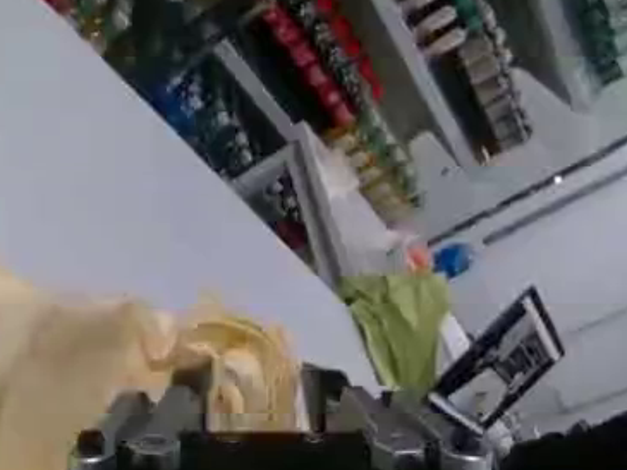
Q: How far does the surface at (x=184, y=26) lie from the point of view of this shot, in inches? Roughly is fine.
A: 45
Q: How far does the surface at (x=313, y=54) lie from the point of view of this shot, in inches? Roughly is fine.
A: 54
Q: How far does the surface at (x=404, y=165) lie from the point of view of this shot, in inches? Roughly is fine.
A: 67
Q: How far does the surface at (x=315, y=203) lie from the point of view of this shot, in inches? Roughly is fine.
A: 45
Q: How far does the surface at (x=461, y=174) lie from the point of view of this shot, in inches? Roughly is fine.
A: 73
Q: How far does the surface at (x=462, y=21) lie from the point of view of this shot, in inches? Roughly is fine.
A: 57
